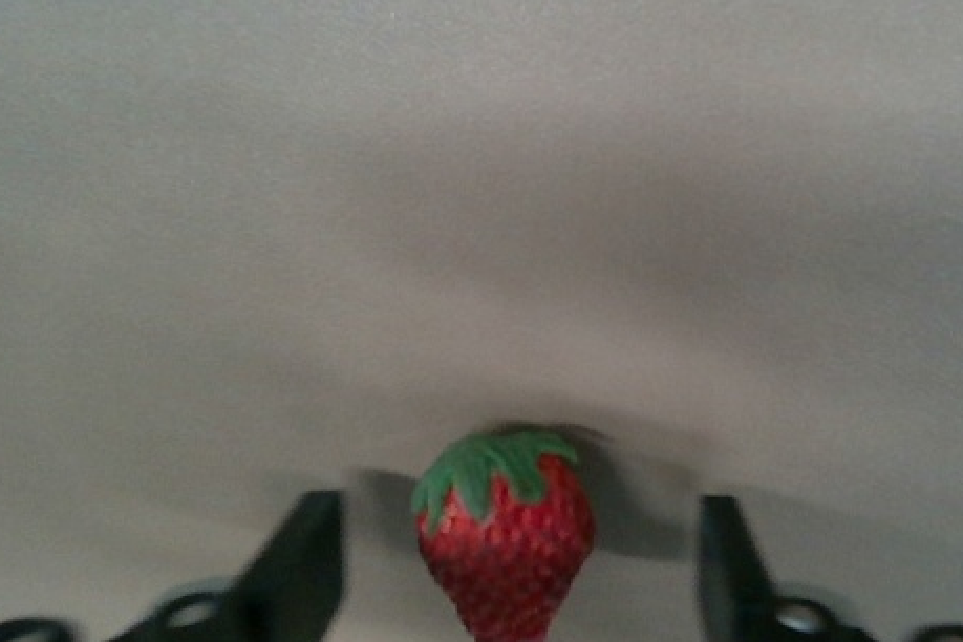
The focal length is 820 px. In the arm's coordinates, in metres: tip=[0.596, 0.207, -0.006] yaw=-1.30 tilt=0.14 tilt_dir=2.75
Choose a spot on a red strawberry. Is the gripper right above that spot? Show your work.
Red strawberry: pixel (502, 512)
Spot straight below the gripper: (526, 529)
Error right in the image ≈ 0.001 m
Error up in the image ≈ 0.021 m
Image right, in the arm's axes = (cos(yaw), sin(yaw)) = (cos(-1.30), sin(-1.30)) = (0.267, -0.964)
Image up, in the arm's axes = (-sin(yaw), cos(yaw)) = (0.964, 0.267)
Move = error right × image right + error up × image up = 0.001 × (0.267, -0.964) + 0.021 × (0.964, 0.267) = (0.021, 0.005) m
New position = tip + move = (0.596, 0.207) + (0.021, 0.005) = (0.617, 0.212) m
Distance to move = √(0.021² + 0.005²) = 0.022 m
Lined up (within 0.02 m)? 0.022 ≥ 0.02, so no
